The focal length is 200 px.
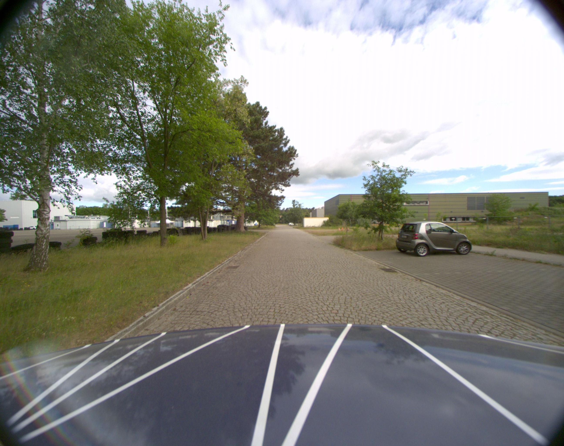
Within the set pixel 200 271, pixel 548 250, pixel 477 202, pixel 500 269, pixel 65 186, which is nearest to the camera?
pixel 200 271

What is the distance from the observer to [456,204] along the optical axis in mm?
63873

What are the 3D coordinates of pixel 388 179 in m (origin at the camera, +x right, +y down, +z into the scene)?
(7.04, -3.04, 13.27)

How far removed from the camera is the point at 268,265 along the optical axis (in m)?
7.91

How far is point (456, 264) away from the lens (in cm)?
779

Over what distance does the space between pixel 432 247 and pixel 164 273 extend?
10.3 meters

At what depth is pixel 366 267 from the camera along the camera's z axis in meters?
7.86

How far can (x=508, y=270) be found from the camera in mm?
6727

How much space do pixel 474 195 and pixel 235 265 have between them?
280 feet

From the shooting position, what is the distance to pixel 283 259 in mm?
9137

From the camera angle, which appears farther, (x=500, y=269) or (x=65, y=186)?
(x=65, y=186)

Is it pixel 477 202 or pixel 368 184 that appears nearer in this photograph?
pixel 368 184

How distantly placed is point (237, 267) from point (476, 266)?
29.6 feet

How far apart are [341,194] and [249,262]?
59931 mm

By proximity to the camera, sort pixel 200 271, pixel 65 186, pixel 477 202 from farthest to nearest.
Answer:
pixel 477 202 → pixel 65 186 → pixel 200 271

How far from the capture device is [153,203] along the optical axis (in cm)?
1110

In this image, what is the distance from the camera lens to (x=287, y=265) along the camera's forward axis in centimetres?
807

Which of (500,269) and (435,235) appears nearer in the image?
(500,269)

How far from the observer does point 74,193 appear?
26.2ft

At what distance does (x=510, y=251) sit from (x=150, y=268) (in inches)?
625

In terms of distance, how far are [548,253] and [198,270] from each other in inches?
560

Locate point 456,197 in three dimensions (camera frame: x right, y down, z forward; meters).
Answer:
(56.06, -9.02, 63.97)

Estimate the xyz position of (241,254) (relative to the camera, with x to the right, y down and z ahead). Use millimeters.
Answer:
(-2181, 1555, 10383)
